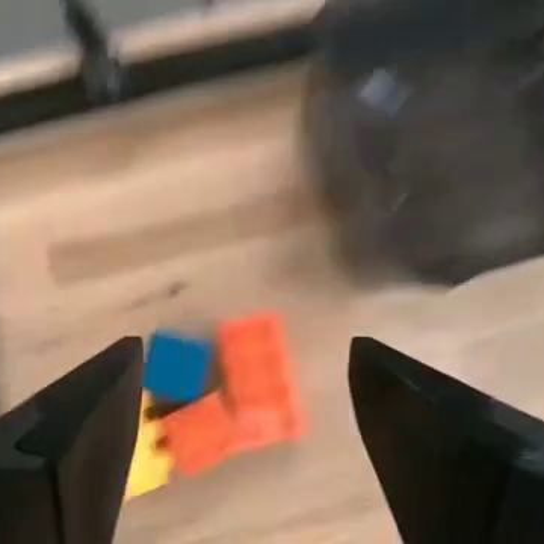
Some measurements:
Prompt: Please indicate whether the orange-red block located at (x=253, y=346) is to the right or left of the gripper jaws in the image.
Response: right

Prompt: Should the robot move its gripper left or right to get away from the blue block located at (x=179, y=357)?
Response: right

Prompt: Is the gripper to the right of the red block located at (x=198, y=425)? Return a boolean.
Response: True

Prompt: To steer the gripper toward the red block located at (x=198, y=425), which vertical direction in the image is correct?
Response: down

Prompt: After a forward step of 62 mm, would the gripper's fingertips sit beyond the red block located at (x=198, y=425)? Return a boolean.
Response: False

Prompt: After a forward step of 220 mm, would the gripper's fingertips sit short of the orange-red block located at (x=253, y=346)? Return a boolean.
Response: False

